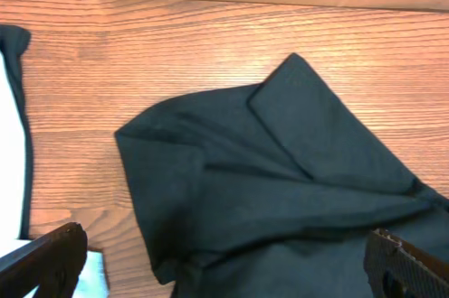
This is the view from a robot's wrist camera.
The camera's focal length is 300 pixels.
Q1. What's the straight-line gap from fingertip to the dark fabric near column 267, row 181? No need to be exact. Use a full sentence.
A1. Distance from the claw tips to the dark fabric near column 267, row 181 is estimated at 26 centimetres.

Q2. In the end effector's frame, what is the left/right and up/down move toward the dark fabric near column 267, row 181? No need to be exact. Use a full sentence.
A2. Move the gripper 5 centimetres to the right and 13 centimetres down.

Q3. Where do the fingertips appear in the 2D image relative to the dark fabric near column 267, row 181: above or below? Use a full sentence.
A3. The fingertips appear below the dark fabric near column 267, row 181 in the 2D image.

